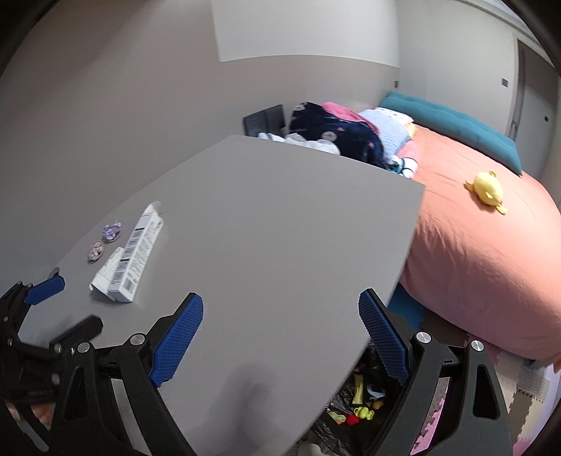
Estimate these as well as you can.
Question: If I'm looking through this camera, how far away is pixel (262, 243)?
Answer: 26.1 cm.

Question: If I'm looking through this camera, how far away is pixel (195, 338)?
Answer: 18.3 cm.

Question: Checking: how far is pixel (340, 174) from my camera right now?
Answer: 35.3 cm.

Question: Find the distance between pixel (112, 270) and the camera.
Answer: 22.1 cm.

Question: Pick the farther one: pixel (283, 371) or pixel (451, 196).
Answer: Pixel (451, 196).

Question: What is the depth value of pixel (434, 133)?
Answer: 124.3 cm.

